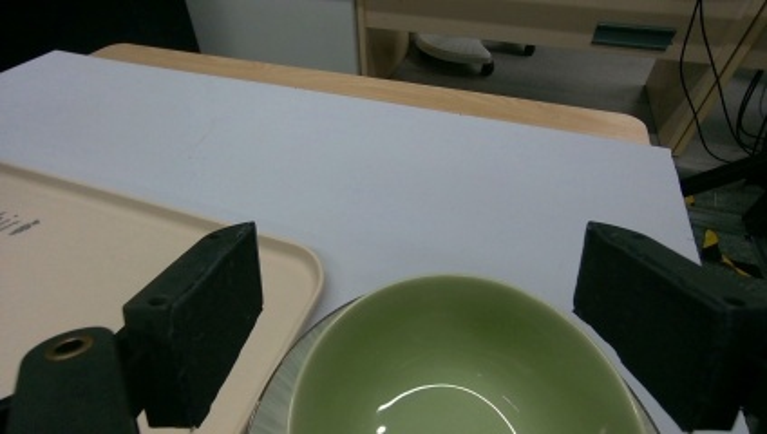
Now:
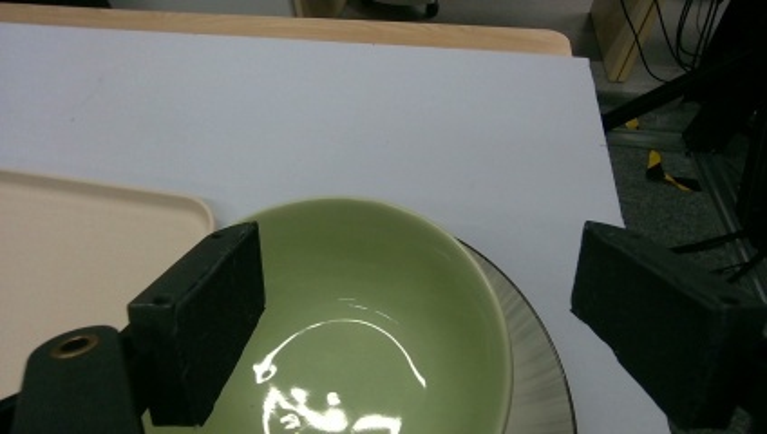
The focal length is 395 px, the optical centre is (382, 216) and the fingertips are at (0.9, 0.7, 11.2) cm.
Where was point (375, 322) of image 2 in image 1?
[472, 388]
